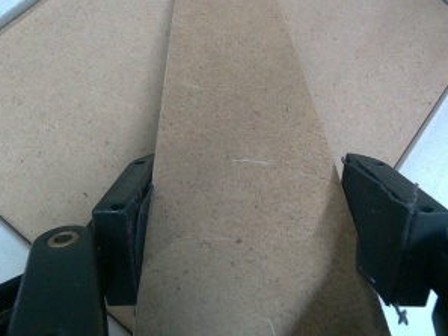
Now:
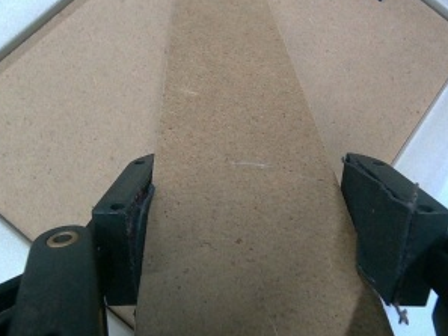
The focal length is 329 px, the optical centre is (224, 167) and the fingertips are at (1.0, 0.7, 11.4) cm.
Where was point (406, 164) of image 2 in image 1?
[419, 156]
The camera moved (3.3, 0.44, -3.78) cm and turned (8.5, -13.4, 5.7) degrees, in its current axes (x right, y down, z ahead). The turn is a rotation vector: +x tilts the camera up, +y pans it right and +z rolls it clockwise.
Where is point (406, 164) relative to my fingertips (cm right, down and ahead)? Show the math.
Same point in image 1: (419, 156)
Lens distortion: small
Corrected for the turn = (419, 156) rotated by (-8.5, 13.4, -5.7) degrees = (543, 180)
Shift in x = 543 − 406 = 137 px
Pixels from centre = 543 − 224 = 319 px
Depth = (focal length × move right − pixels from centre × move ahead) ÷ shift = (329 × 3.3 − 319 × (-3.78)) ÷ 137 = (1085.7 − (-1205.82)) ÷ 137 = 2291.52 ÷ 137 = 16.7 cm
Right of the camera = (x − centre x) × depth ÷ focal length = (406 − 224) × 16.7 ÷ 329 = 9.2 cm
Down from the camera = (y − centre y) × depth ÷ focal length = (164 − 167) × 16.7 ÷ 329 = -0.2 cm
From the fingertips = (right, down, depth) − fingertips = (9.2, -0.2, 16.7) − (1.0, 0.7, 11.4) = (8.2, -0.9, 5.3) cm
Would the fingertips close on that exact spot? no
